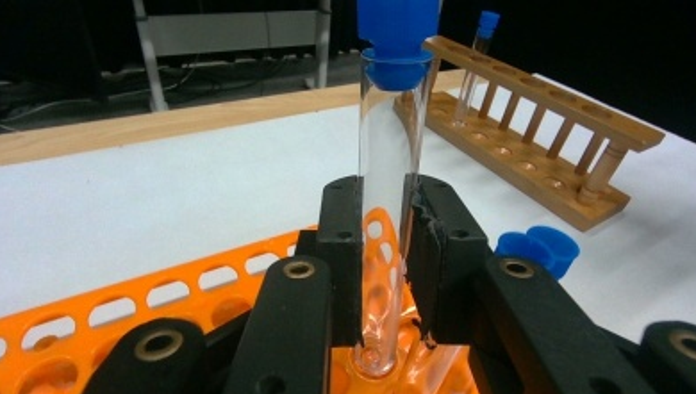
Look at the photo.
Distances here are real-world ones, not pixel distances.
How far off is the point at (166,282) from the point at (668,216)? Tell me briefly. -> I get 16.1 in.
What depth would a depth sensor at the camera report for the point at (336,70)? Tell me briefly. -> It's roughly 89.4 in from the lens.
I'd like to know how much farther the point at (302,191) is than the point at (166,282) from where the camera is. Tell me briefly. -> 5.5 in more distance.
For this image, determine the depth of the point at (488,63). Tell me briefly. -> 14.5 in or so.
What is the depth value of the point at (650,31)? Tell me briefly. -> I'd estimate 35.6 in.
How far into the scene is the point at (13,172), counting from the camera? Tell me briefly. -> It's 12.0 in away.
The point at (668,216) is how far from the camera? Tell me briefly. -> Roughly 13.6 in from the viewpoint.
